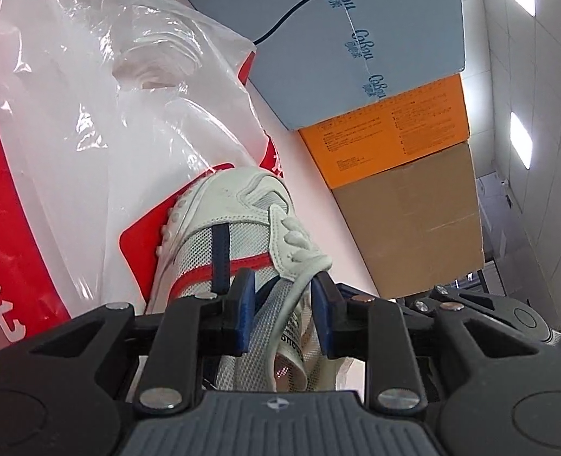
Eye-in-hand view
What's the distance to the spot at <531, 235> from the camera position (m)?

4.95 meters

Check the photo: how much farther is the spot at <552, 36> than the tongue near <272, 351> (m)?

2.49 meters

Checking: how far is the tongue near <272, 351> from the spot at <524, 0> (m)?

4.07 meters

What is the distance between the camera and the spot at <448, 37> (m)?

0.44 meters

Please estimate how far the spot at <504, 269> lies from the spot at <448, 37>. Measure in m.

6.21 meters

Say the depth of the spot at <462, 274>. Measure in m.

0.96 meters

